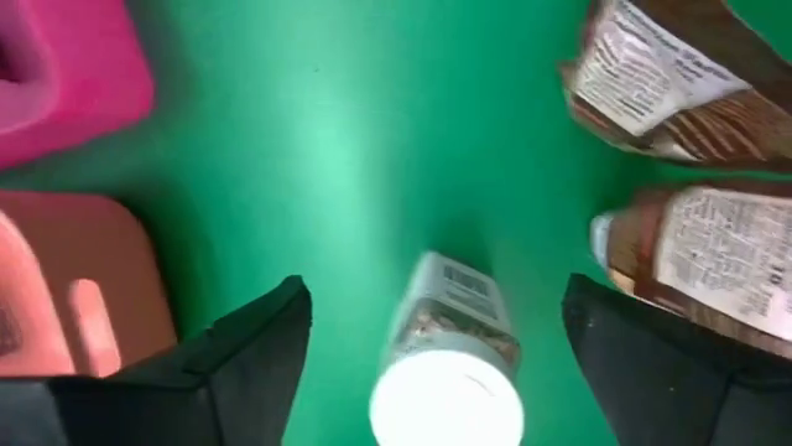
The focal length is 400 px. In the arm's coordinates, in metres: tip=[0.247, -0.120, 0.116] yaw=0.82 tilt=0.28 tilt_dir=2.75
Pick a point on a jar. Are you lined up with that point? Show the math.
Jar: at (447, 359)
Where the gripper would land: (439, 243)
Offset right in the picture ≈ 0.004 m
Offset up in the picture ≈ -0.021 m
Picture right, in the arm's axes = (cos(yaw), sin(yaw)) = (cos(0.82), sin(0.82)) = (0.682, 0.731)
Picture up, in the arm's axes = (-sin(yaw), cos(yaw)) = (-0.731, 0.682)
Move = offset right * picture right + offset up * picture up = 0.004 * (0.682, 0.731) + (-0.021) * (-0.731, 0.682) = (0.018, -0.011) m
Goal = tip + move = (0.247, -0.120) + (0.018, -0.011) = (0.265, -0.131) m
Distance to move = sqrt(0.018^2 + (-0.011)^2) = 0.021 m
Lined up (within 0.02 m)? 0.021 >= 0.02, so no
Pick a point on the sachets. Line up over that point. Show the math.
Sachets: at (693, 259)
Where the gripper would land: (439, 243)
Offset right in the picture ≈ 0.096 m
Offset up in the picture ≈ 0.003 m
Picture right, in the arm's axes = (cos(yaw), sin(yaw)) = (cos(0.82), sin(0.82)) = (0.682, 0.731)
Picture up, in the arm's axes = (-sin(yaw), cos(yaw)) = (-0.731, 0.682)
Move = offset right * picture right + offset up * picture up = 0.096 * (0.682, 0.731) + 0.003 * (-0.731, 0.682) = (0.063, 0.072) m
Goal = tip + move = (0.247, -0.120) + (0.063, 0.072) = (0.310, -0.048) m
Distance to move = sqrt(0.063^2 + 0.072^2) = 0.096 m
Lined up before the move (within 0.02 m)? 0.096 >= 0.02, so no
